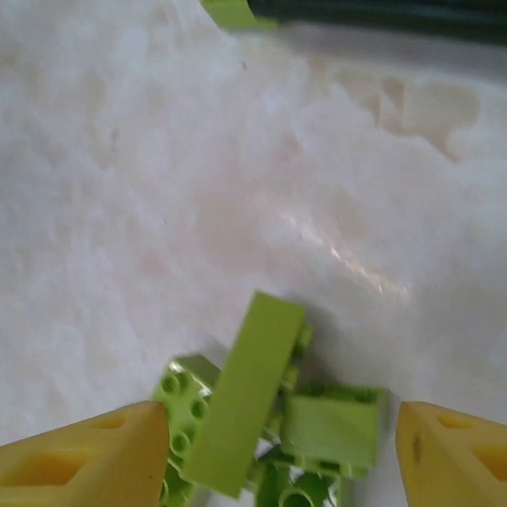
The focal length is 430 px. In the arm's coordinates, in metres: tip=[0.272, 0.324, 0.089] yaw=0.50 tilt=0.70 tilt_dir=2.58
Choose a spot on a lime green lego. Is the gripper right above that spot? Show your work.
Lime green lego: at (334, 422)
Going straight down, the gripper lands at: (350, 383)
Error right in the image ≈ -0.001 m
Error up in the image ≈ -0.010 m
Image right, in the arm's axes = (cos(yaw), sin(yaw)) = (cos(0.50), sin(0.50)) = (0.878, 0.479)
Image up, in the arm's axes = (-sin(yaw), cos(yaw)) = (-0.479, 0.878)
Move = error right · image right + error up · image up = -0.001 · (0.878, 0.479) + (-0.010) · (-0.479, 0.878) = (0.004, -0.009) m
Target = tip + move = (0.272, 0.324) + (0.004, -0.009) = (0.276, 0.315) m
Distance to move = √(0.004² + (-0.009)²) = 0.010 m
Lined up (within 0.02 m)? 0.010 < 0.02, so yes
